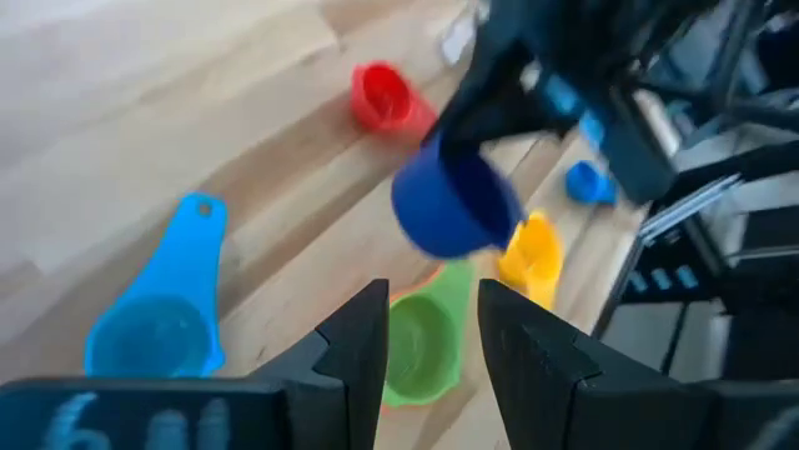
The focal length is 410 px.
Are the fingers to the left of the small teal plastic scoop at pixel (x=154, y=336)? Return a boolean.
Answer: false
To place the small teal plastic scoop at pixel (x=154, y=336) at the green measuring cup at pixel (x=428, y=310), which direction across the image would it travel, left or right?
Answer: right
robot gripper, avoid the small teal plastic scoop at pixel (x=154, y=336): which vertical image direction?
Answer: up
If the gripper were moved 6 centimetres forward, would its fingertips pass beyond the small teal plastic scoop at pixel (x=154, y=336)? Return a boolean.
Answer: false
